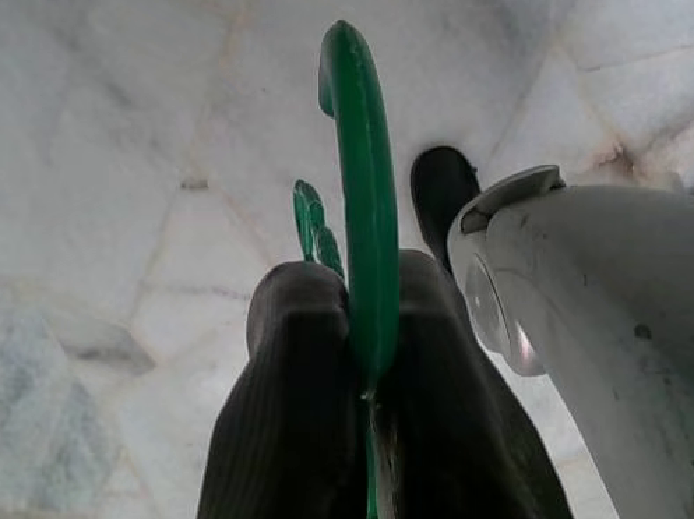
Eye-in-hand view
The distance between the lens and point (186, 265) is 66.3 centimeters.
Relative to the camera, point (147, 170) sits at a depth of 63.9 centimeters.
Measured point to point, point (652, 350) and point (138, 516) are 77.9 centimeters apart.
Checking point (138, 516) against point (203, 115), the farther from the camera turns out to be point (138, 516).
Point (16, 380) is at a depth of 71.4 centimeters.
